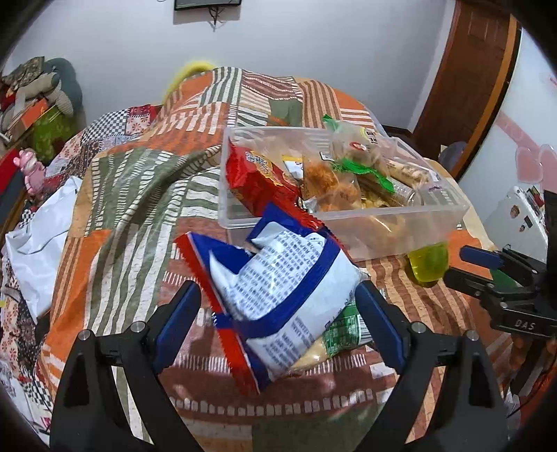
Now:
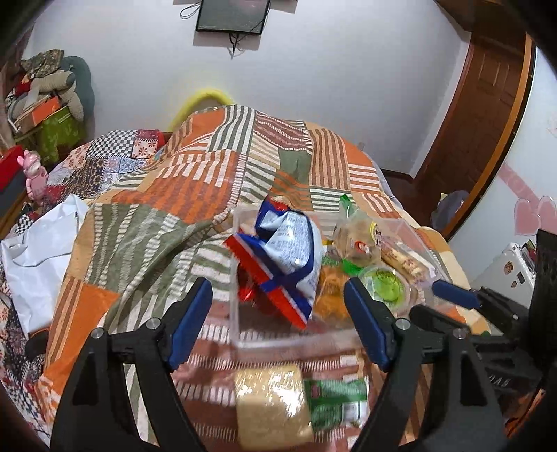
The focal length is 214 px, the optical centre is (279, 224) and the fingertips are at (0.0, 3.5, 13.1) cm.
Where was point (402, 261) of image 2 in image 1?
[401, 167]
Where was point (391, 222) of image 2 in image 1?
[387, 140]
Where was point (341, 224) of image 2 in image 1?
[333, 138]
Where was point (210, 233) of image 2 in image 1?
[204, 165]
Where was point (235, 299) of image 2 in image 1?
[227, 199]
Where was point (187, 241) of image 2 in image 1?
[181, 172]
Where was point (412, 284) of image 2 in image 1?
[414, 189]
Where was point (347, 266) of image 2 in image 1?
[347, 163]
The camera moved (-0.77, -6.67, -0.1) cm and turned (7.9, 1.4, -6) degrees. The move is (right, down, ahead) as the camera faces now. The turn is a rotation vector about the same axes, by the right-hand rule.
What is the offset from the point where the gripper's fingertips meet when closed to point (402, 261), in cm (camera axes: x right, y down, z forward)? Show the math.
Same point in image 1: (401, 167)
Lens distortion: too large to triangulate
Estimated depth ≈ 23.0 cm
Right of the camera ≈ 15.3 cm
Down from the camera ≈ 4.5 cm
From the fingertips = (right, down, depth) − fingertips = (15.3, 4.5, 23.0) − (0.0, 3.5, 13.1) = (15.3, 1.0, 9.9) cm
Would the fingertips close on that exact spot? no
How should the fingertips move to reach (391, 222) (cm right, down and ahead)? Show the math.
Same point in image 1: (387, 140)
Lens distortion: too large to triangulate
Estimated depth ≈ 29.2 cm
Right of the camera ≈ 17.0 cm
Down from the camera ≈ -0.3 cm
From the fingertips = (right, down, depth) − fingertips = (17.0, -0.3, 29.2) − (0.0, 3.5, 13.1) = (17.0, -3.8, 16.1) cm
Would the fingertips close on that exact spot? no
